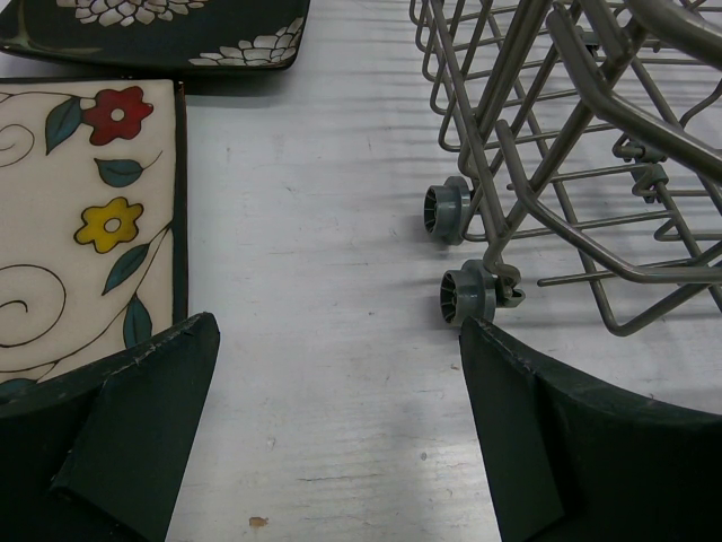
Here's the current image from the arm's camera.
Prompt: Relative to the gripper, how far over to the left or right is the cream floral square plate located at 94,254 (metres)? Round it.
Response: left 0.12

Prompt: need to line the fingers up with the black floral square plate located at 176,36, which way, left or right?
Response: left

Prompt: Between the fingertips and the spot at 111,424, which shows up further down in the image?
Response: the spot at 111,424

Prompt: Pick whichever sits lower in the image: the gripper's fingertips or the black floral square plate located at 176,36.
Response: the gripper's fingertips

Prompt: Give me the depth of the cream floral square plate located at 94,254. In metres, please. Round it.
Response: 0.21

